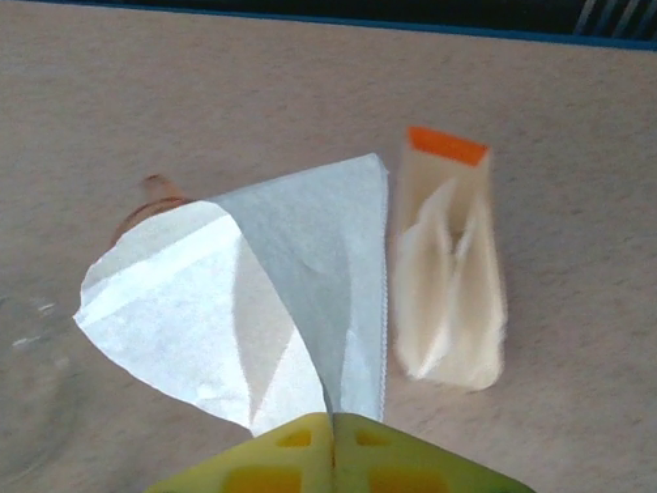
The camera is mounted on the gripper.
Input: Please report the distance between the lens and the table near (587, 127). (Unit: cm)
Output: Its depth is about 45.4 cm.
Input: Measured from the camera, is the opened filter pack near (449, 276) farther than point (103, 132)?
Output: No.
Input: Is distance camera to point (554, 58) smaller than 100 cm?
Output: Yes.
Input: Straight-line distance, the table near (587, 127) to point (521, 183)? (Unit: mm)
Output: About 86 mm.
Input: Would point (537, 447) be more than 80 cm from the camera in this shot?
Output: No.
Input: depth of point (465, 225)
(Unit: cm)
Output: Approximately 29.4 cm.
